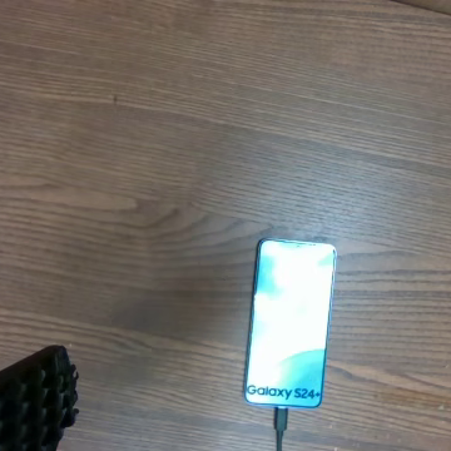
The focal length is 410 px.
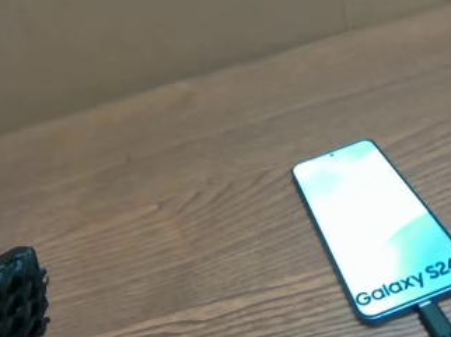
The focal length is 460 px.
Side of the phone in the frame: right.
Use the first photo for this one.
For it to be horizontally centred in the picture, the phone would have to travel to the left.
